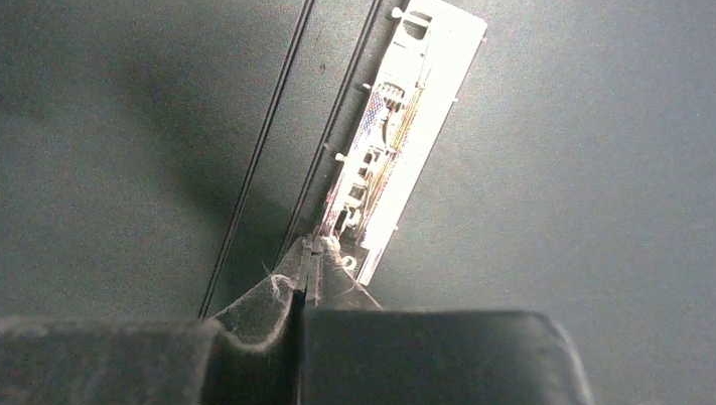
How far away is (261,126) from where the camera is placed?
142 mm

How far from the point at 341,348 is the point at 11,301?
170 mm

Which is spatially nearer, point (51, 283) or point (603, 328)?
point (51, 283)

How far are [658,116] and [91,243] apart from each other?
0.21 m

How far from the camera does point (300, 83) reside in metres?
0.14

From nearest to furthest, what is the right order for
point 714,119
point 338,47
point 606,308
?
point 338,47 < point 714,119 < point 606,308

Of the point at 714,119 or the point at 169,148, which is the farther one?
the point at 714,119

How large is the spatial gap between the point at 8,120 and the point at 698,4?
9.04 inches

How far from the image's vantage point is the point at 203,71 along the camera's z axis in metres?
0.13

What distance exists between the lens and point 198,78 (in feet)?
0.44

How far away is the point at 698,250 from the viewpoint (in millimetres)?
187

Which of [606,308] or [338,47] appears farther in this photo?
[606,308]

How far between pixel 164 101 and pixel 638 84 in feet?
0.54

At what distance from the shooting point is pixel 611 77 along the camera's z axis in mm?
156

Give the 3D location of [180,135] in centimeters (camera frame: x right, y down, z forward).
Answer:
(-5.8, -2.2, 13.9)

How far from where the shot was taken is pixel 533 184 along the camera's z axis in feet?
0.54

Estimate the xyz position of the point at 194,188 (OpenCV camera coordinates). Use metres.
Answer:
(-0.055, -0.005, 0.145)

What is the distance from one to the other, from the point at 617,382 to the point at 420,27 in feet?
0.60

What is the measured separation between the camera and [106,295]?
15.3cm

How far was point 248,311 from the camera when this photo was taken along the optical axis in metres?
0.08

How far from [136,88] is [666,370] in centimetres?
25.1

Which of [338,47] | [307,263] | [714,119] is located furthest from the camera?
[714,119]

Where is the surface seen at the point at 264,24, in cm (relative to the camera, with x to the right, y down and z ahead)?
(-2.9, -5.5, 13.2)
